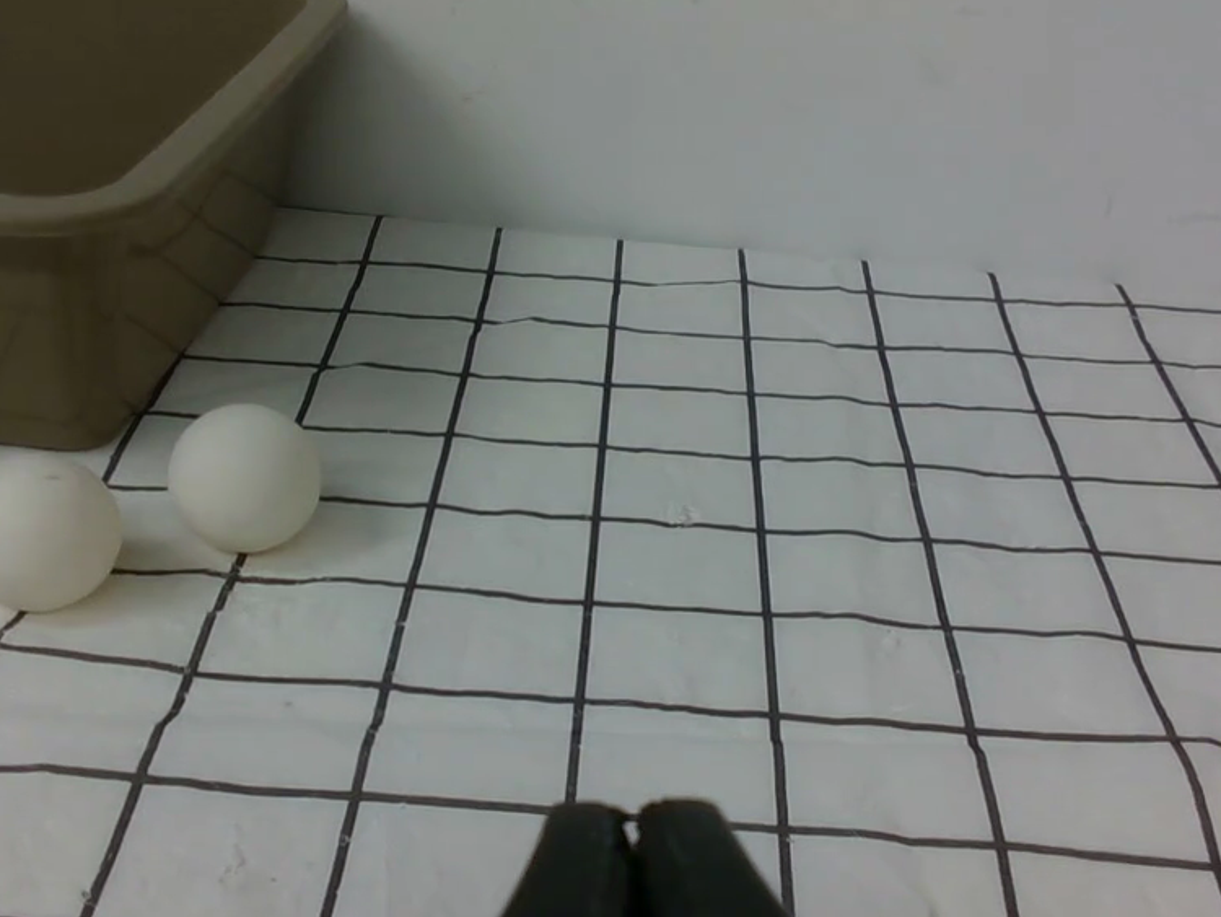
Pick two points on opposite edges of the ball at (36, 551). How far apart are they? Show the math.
Actual size ≈ 3.9 cm
Endpoints: (36, 455), (36, 611)
Apparent size = 611 − 455 = 156 px
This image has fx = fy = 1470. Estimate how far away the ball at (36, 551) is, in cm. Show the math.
Depth = focal length × actual size / apparent size = 1470 × 3.9 / 156 = 36.8 cm
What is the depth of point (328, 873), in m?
0.309
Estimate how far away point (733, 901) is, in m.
0.097
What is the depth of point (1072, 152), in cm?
54.3
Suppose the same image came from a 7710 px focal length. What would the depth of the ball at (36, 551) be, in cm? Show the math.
Depth = focal length × actual size / apparent size = 7710 × 3.9 / 156 = 192.8 cm
